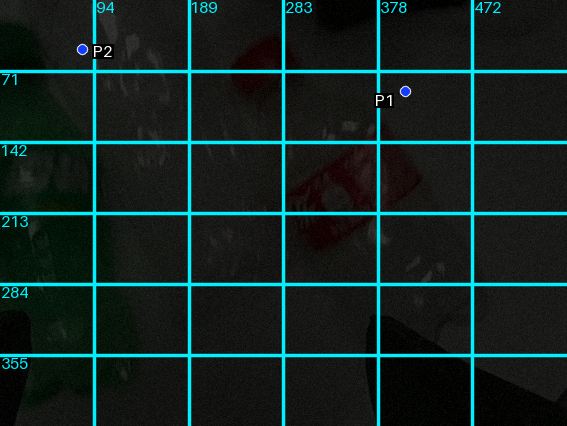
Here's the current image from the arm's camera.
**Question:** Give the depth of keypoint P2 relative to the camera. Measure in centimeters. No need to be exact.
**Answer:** 27

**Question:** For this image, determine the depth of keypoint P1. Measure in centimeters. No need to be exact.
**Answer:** 33

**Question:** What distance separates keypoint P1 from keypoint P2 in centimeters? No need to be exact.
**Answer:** 17

